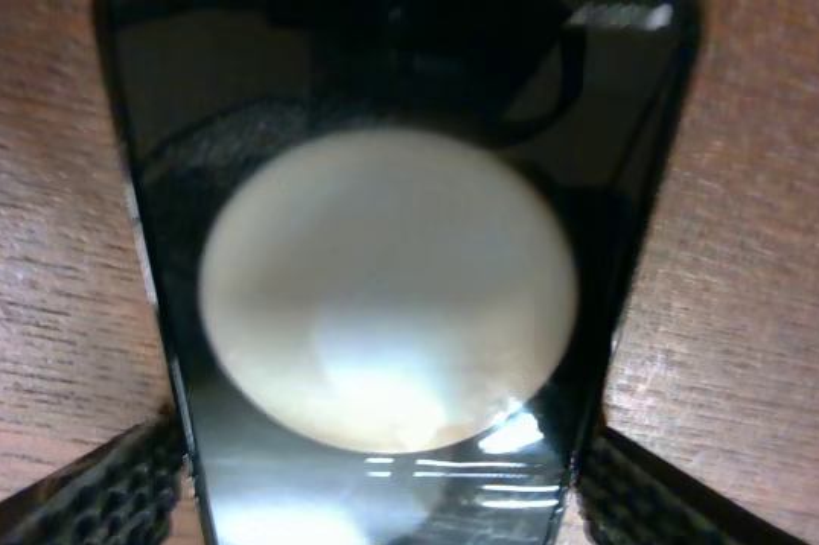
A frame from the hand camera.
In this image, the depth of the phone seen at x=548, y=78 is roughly 0.066 m.
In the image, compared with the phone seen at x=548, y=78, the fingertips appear lower.
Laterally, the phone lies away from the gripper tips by 0.022 m to the right.
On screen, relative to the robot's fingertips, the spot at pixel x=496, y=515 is lower.
